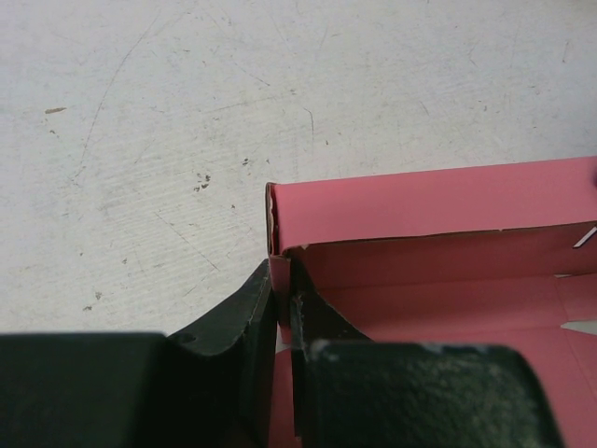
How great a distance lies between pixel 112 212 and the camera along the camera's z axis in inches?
7.45

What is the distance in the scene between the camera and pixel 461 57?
9.26 inches

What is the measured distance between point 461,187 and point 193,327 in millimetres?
79

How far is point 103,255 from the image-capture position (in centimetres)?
17.9

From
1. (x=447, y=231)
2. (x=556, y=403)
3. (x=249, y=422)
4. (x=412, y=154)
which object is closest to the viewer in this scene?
(x=249, y=422)

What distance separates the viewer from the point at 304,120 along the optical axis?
214 millimetres

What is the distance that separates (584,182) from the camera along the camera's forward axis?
0.337 feet

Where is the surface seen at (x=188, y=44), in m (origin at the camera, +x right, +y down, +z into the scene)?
(-0.073, -0.124, 0.245)

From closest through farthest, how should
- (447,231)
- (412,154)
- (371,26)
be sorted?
(447,231) → (412,154) → (371,26)

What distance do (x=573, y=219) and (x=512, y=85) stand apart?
0.536 feet

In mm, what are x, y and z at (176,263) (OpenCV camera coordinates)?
(-58, 17, 176)

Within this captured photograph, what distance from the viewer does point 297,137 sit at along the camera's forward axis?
209 mm

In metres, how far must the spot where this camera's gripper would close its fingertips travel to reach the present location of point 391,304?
0.051

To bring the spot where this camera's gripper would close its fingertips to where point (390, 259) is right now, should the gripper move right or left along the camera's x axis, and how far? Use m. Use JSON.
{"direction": "right", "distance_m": 0.039}

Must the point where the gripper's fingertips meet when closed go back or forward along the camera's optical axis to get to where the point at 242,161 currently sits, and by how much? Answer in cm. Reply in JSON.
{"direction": "forward", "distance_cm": 5.2}

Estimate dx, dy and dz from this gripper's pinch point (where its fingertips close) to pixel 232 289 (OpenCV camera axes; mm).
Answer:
(-25, 11, 21)

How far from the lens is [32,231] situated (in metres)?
0.185

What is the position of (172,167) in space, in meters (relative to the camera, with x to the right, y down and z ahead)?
(-0.068, -0.033, 0.201)

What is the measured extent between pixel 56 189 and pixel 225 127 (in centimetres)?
9.7

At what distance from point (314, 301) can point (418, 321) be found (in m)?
0.082

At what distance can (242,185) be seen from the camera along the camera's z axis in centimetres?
19.5

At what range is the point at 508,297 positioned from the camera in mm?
165

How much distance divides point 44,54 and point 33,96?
3.8 centimetres

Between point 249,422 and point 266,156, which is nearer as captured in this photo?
point 249,422

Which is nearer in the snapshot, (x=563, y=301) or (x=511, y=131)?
(x=563, y=301)

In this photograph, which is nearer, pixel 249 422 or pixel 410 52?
pixel 249 422

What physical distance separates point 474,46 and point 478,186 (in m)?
0.188
